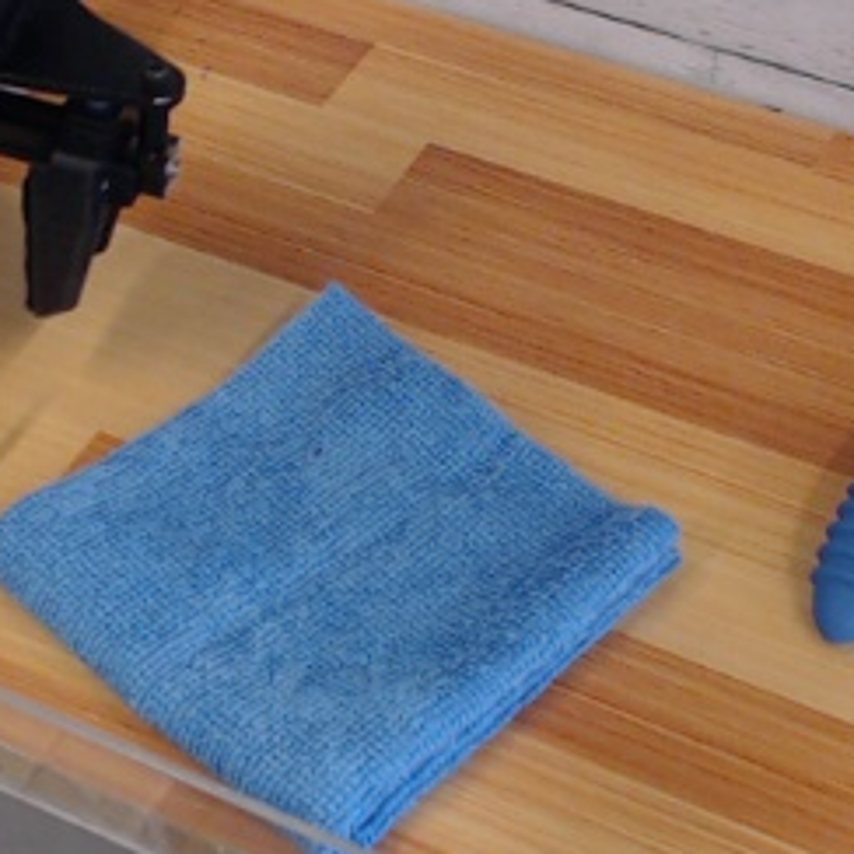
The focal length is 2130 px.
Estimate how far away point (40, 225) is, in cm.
44.2
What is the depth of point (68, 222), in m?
0.439
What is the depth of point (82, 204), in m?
0.434
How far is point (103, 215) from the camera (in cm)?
44.2
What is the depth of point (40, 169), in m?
0.430
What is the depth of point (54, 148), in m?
0.434
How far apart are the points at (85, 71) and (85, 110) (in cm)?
1.1
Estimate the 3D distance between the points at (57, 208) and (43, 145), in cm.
1.3
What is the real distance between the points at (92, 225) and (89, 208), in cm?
0.6
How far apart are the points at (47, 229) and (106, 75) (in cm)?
3.8
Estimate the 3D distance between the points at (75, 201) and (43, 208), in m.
0.008
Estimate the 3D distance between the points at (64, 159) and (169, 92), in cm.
2.6
